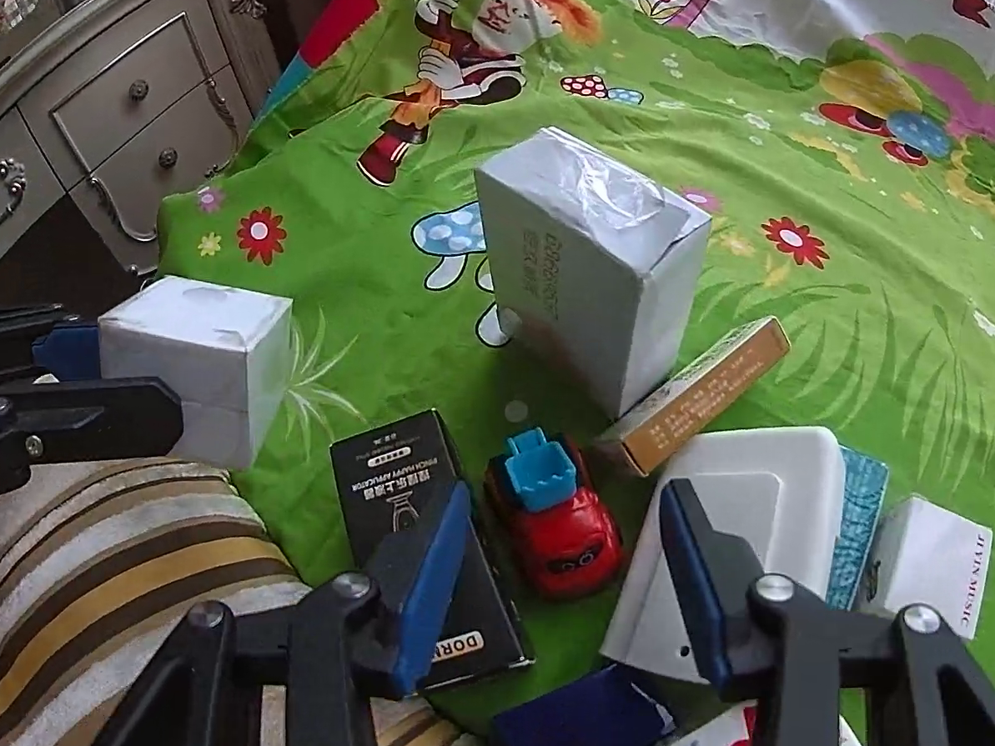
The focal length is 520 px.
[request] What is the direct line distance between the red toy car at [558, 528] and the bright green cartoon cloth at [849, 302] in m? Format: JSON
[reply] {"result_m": 0.185}
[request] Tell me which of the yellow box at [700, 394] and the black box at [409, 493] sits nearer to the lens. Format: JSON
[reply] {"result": "black box"}
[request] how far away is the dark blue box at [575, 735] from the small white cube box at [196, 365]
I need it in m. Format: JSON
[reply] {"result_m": 0.137}
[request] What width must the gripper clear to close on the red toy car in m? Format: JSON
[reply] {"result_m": 0.030}
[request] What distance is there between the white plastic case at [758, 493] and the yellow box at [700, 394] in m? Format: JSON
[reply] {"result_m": 0.043}
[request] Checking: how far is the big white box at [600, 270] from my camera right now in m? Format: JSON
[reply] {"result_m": 0.134}
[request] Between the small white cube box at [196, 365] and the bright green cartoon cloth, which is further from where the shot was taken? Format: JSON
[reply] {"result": "bright green cartoon cloth"}
